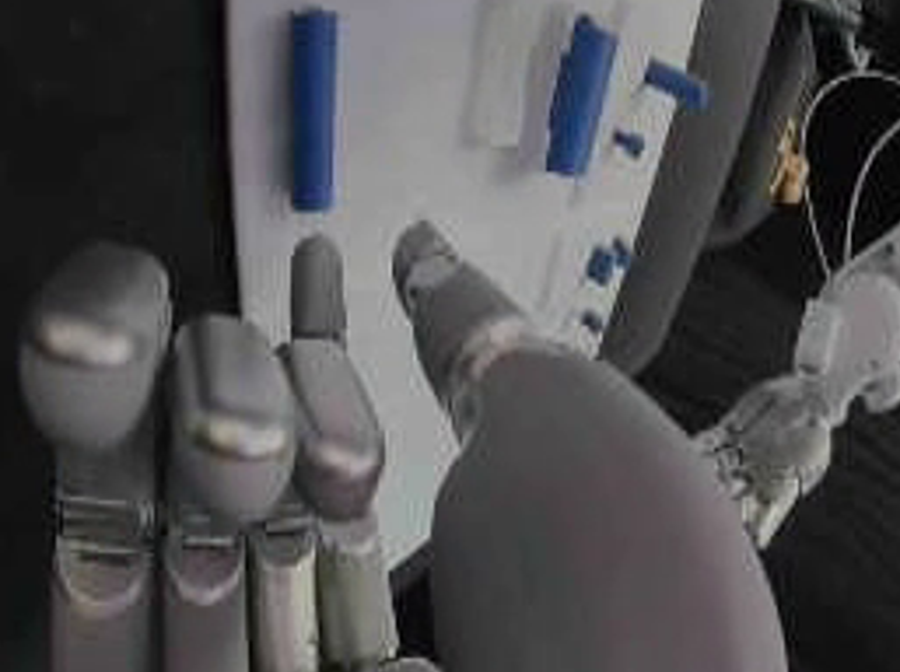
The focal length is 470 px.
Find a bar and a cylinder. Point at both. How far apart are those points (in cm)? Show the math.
Bar: at (313, 103), depth ≈ 12.5 cm
Cylinder: at (583, 89), depth ≈ 18.5 cm
Offset in the image plane ≈ 11.7 cm
Depth offset = 18.5 - 12.5 = 6.0 cm
Straight-line distance = sqrt(offset in the image plane^2 + depth offset^2) = sqrt(11.7^2 + 6.0^2) = 13.1 cm
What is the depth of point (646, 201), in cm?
36.6
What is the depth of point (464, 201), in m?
0.21
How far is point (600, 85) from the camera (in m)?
0.18
